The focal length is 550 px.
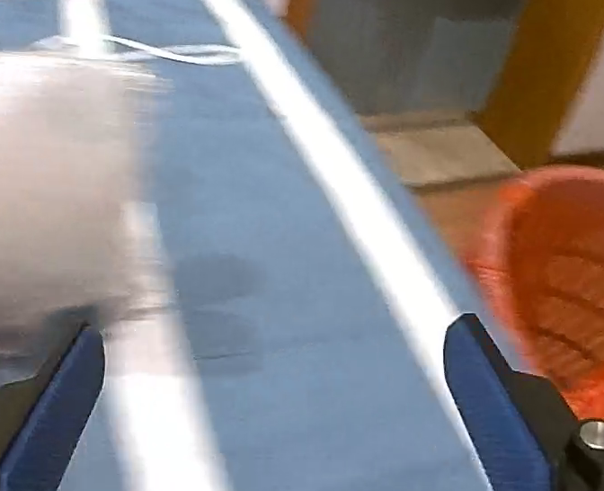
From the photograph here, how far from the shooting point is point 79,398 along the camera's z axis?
0.094 meters

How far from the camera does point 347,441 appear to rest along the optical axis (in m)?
0.211

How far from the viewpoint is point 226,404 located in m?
0.212

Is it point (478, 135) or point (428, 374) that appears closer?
point (428, 374)

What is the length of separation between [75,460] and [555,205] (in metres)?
0.376

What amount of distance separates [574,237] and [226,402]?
353 millimetres

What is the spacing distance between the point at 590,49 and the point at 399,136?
679 mm

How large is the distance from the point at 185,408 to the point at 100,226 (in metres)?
0.078

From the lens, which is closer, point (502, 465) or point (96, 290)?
point (502, 465)

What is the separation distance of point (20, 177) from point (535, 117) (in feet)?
5.770

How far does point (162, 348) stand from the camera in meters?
0.223

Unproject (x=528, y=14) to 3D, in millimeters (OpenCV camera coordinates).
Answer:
(740, -718, 1559)

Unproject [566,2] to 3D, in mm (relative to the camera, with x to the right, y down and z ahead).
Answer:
(809, -704, 1410)

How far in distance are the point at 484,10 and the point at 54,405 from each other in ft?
5.750

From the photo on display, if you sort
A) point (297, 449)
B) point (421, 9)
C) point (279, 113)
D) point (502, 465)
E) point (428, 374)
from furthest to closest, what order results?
point (421, 9), point (279, 113), point (428, 374), point (297, 449), point (502, 465)

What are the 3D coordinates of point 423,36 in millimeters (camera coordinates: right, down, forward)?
(370, -615, 1540)

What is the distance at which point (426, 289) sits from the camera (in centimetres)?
27.7

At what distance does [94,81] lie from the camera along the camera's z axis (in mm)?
160

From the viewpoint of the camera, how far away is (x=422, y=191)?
62.25 inches

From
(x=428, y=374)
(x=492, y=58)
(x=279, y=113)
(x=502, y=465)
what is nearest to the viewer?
(x=502, y=465)

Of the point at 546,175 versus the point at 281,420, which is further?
the point at 546,175

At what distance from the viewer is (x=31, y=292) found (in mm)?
186

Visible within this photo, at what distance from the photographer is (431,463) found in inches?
8.24
